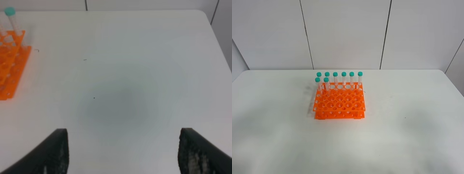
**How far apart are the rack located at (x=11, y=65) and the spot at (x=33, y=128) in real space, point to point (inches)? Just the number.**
5.4

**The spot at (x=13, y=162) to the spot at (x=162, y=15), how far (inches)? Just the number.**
25.1

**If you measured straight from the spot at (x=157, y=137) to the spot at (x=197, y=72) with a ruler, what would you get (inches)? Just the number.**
7.6

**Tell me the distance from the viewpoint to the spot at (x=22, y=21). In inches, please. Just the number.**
25.6

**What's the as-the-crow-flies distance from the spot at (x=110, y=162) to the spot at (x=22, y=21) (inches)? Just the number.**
19.9

